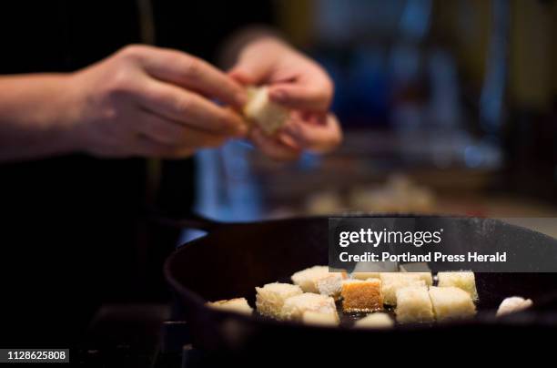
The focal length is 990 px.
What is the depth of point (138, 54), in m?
0.749
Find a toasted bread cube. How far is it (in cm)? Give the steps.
Pixel: (306, 305)
Endpoints: (280, 311), (334, 301)
Apparent span = √((334 - 280)² + (311 - 301)²) = 55 px
True span ≈ 3.2 cm
Depth = focal length · true span / apparent span = 990 · 3.2 / 55 = 57.6 cm
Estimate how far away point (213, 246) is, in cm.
65.1
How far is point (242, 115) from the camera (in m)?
0.836
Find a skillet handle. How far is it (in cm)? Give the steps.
Pixel: (190, 222)
Endpoints: (154, 219), (223, 225)
Apparent span = √((223 - 154)² + (225 - 219)²) = 69 px
True span ≈ 4.8 cm
Depth = focal length · true span / apparent span = 990 · 4.8 / 69 = 68.9 cm
